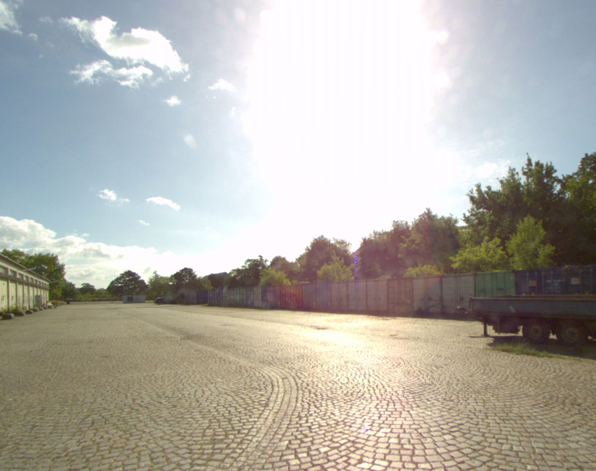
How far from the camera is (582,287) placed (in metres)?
13.8

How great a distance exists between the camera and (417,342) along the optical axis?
1145cm

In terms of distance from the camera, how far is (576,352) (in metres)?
7.54

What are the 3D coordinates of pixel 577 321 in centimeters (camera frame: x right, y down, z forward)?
(734, 215, 792)

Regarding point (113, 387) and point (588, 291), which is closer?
point (113, 387)

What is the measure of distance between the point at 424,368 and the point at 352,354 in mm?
2612

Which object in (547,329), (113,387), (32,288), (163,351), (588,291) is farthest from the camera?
(32,288)

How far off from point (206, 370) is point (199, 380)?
1223mm

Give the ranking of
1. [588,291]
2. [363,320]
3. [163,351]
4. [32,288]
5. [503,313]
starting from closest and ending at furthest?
[503,313] < [163,351] < [588,291] < [363,320] < [32,288]

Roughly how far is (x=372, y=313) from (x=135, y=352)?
698 inches

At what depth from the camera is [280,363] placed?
8668 mm

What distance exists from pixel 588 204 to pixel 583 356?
111 ft

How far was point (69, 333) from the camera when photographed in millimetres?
17892

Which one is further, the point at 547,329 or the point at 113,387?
the point at 547,329

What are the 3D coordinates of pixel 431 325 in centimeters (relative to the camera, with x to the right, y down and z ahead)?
(666, 436, 1618)

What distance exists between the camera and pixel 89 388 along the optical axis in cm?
683

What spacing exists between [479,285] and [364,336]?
29.4ft

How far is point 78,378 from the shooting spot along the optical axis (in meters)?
7.78

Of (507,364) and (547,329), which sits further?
(547,329)

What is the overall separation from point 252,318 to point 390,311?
10.2 meters

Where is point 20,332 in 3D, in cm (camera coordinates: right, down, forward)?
(-1281, 476, 1871)

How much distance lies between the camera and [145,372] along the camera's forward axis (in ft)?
27.4

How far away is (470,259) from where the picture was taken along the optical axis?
24.5 metres
